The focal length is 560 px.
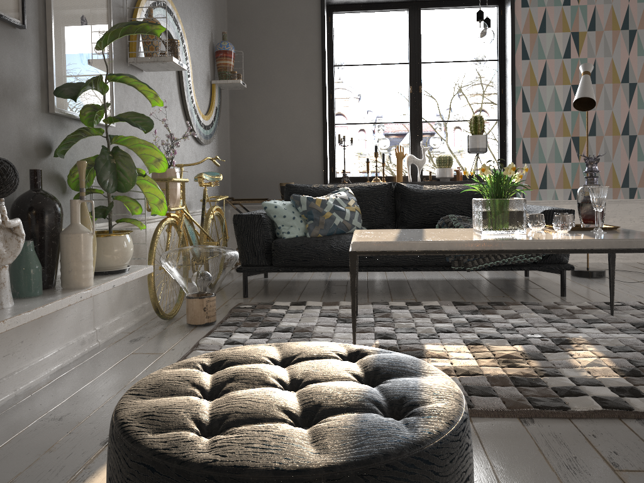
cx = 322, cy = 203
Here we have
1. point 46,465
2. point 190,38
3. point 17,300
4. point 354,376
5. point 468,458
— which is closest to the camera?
point 468,458

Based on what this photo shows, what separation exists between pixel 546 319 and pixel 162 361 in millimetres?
2000

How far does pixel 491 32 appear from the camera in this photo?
2793mm

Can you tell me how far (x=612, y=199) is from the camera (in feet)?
17.1

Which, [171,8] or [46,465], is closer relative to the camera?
[46,465]

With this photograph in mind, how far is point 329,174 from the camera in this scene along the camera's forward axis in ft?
18.5

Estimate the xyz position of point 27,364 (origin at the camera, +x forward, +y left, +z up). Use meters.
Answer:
(2.19, 1.16, -0.63)

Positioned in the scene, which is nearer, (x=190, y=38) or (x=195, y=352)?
(x=195, y=352)

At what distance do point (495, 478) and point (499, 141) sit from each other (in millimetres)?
4481

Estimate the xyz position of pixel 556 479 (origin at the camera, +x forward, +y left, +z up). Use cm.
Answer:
(141, -60, -70)

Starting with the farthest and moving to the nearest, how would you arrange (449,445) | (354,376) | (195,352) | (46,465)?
(195,352), (46,465), (354,376), (449,445)

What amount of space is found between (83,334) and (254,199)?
2.61 m

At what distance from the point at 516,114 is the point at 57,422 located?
4678 millimetres

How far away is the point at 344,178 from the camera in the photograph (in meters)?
5.50

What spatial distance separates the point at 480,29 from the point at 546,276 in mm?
2566

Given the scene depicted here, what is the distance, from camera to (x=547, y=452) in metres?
1.56

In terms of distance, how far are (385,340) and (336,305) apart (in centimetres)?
81

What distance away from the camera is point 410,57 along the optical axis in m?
5.54

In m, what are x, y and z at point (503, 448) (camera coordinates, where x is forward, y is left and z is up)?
(1.59, -0.52, -0.70)

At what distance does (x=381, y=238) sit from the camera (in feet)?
8.69

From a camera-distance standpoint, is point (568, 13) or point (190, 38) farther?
point (568, 13)

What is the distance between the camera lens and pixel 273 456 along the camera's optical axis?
0.86 metres

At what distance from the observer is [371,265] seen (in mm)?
3739
